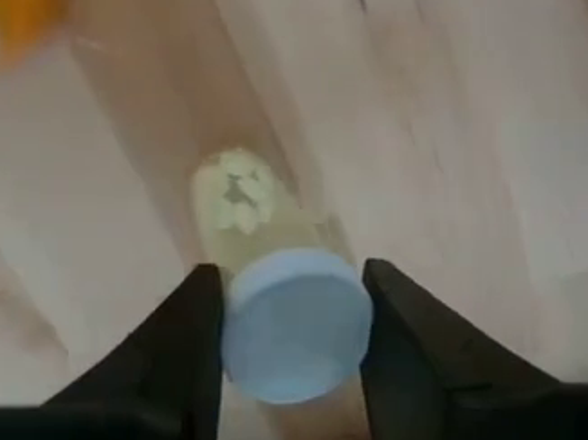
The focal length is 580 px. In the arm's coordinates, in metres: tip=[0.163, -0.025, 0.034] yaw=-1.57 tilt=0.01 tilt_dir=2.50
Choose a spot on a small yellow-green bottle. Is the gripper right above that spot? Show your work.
Small yellow-green bottle: at (260, 224)
Going straight down, the gripper lands at: (275, 289)
Error right in the picture ≈ -0.002 m
Error up in the picture ≈ 0.008 m
Picture right, in the arm's axes = (cos(yaw), sin(yaw)) = (cos(-1.57), sin(-1.57)) = (0.001, -1.000)
Picture up, in the arm's axes = (-sin(yaw), cos(yaw)) = (1.000, 0.001)
Move = error right · picture right + error up · picture up = -0.002 · (0.001, -1.000) + 0.008 · (1.000, 0.001) = (0.008, 0.002) m
New position = tip + move = (0.163, -0.025) + (0.008, 0.002) = (0.171, -0.023) m
Distance to move = √(0.008² + 0.002²) = 0.008 m
Lined up (within 0.02 m)? 0.008 < 0.02, so yes
